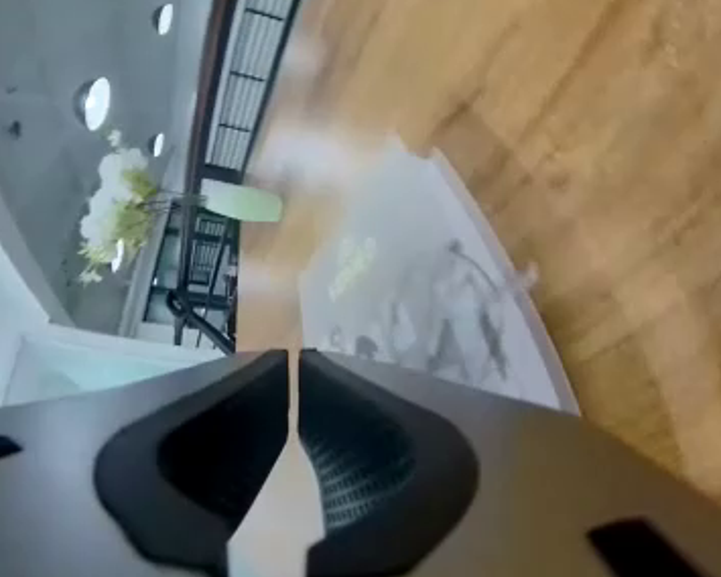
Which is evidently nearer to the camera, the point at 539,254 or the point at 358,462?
the point at 358,462

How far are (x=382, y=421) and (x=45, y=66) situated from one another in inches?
167.64

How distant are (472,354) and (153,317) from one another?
639.5 centimetres

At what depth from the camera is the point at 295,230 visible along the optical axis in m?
0.415

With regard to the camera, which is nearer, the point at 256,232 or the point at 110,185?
the point at 110,185

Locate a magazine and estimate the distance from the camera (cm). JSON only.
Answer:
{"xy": [392, 220], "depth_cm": 16.7}

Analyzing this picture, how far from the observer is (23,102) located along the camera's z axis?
1.521 metres

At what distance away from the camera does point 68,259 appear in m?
3.408

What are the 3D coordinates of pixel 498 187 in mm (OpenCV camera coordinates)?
(72, -47, 150)

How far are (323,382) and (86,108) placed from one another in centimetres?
315.4

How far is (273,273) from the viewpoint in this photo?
498 millimetres

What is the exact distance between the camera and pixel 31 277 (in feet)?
4.908

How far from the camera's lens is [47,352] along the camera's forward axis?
6.538 ft

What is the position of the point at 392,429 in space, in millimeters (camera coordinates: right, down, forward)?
(8, 34, 75)

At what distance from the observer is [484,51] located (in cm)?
14.4

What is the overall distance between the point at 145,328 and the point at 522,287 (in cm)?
637.0

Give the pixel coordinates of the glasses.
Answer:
(457,303)

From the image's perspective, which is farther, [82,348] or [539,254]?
[82,348]

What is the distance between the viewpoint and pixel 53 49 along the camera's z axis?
5.194 ft
